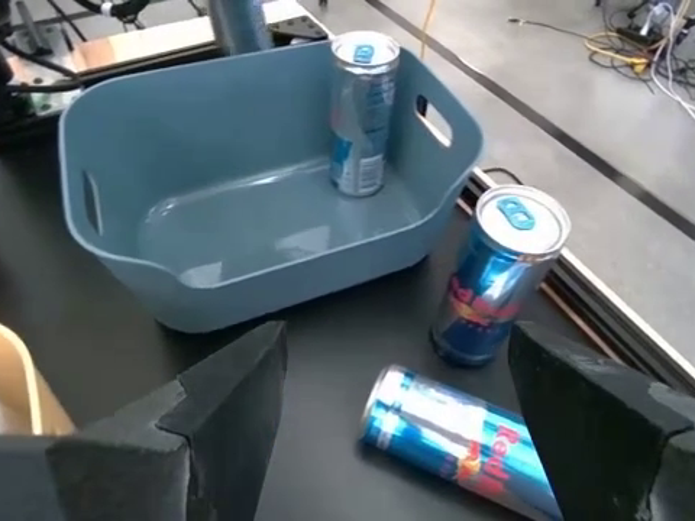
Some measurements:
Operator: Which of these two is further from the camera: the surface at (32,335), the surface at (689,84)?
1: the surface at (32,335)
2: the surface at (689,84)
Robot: 2
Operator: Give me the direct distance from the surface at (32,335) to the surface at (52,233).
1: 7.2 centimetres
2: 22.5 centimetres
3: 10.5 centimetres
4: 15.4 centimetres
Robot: 3
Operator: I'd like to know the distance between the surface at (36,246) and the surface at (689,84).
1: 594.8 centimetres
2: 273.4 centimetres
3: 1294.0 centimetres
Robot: 2
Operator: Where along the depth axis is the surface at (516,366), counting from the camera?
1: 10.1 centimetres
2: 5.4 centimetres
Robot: 1
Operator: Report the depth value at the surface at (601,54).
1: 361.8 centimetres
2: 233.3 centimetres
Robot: 2
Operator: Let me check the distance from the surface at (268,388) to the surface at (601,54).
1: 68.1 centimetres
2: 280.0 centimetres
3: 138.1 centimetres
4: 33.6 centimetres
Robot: 2
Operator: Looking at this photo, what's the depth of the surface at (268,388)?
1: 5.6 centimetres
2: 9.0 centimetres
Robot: 2
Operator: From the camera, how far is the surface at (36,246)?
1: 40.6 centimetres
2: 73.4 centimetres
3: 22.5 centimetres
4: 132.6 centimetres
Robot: 1
